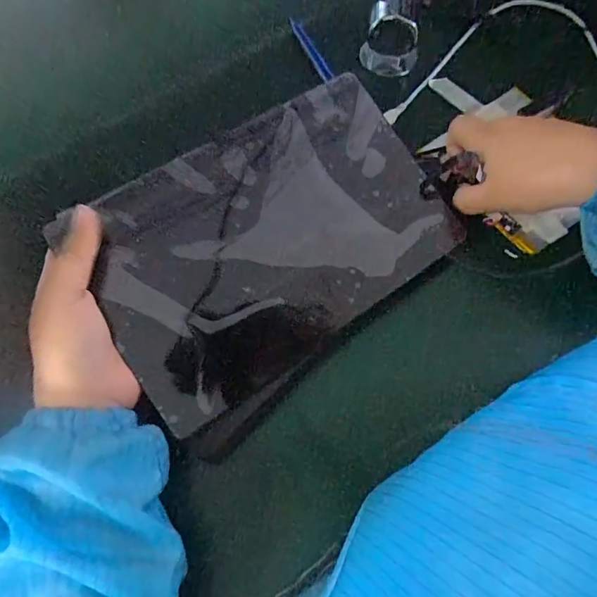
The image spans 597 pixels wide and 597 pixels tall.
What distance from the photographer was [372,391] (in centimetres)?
31.3

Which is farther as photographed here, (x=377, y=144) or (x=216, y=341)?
(x=377, y=144)

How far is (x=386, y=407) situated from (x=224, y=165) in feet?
0.644

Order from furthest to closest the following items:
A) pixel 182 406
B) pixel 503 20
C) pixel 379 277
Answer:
pixel 503 20 > pixel 379 277 > pixel 182 406

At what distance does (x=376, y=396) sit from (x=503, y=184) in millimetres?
165

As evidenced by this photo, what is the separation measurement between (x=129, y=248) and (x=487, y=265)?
255mm

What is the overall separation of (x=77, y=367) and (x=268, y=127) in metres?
0.193

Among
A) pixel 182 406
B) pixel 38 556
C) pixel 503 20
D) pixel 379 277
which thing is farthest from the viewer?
pixel 503 20

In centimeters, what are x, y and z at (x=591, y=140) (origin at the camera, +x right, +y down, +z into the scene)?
(18.0, -9.7, 28.1)

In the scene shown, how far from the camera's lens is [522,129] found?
1.006ft

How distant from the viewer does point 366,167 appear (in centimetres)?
32.5

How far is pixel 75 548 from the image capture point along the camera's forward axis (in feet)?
0.681

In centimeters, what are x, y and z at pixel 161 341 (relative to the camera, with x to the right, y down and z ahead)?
(-8.3, 2.6, 27.5)

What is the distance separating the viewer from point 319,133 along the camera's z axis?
1.050 ft

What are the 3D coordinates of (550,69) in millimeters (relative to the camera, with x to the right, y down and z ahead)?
(265, -240, 478)

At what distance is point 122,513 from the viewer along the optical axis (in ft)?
0.720

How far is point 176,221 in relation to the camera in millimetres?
289

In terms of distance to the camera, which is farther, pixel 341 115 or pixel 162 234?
pixel 341 115

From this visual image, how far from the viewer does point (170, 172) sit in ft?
0.963

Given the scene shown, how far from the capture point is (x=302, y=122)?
0.316 metres

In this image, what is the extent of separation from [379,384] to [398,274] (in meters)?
0.076

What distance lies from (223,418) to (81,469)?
0.084 m

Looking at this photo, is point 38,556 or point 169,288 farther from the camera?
point 169,288
